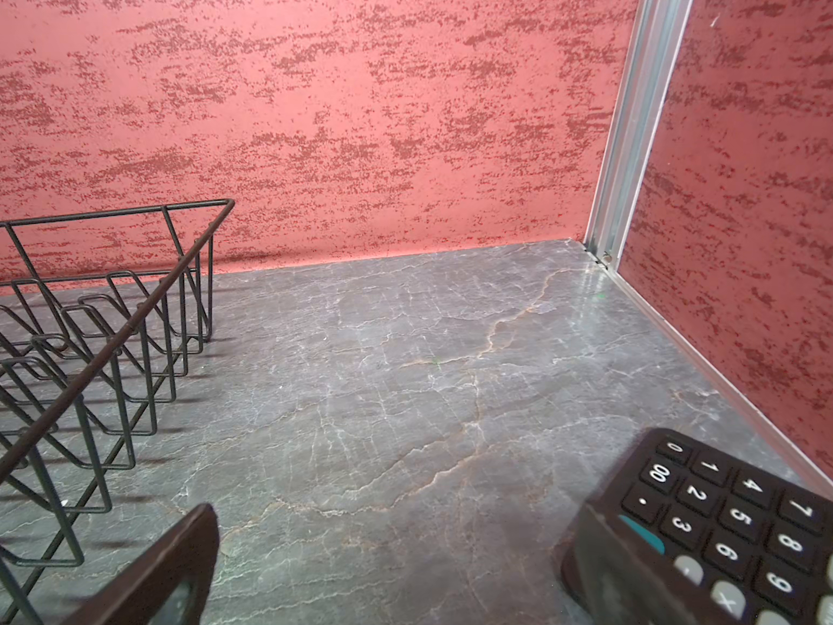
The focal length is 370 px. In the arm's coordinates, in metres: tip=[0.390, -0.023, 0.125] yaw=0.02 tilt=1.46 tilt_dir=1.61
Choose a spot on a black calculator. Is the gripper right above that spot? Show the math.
Black calculator: pixel (743, 519)
Spot straight below the gripper: below the picture
Error right in the picture: about 0.161 m
Error up in the picture: about 0.043 m
Picture right, in the arm's axes = (cos(yaw), sin(yaw)) = (cos(0.02), sin(0.02)) = (1.000, 0.020)
Picture up, in the arm's axes = (-sin(yaw), cos(yaw)) = (-0.020, 1.000)
Move = error right * picture right + error up * picture up = 0.161 * (1.000, 0.020) + 0.043 * (-0.020, 1.000) = (0.160, 0.046) m
Goal = tip + move = (0.390, -0.023) + (0.160, 0.046) = (0.550, 0.023) m
Length of the move = sqrt(0.160^2 + 0.046^2) = 0.166 m
Lined up (within 0.02 m)? 0.166 >= 0.02, so no
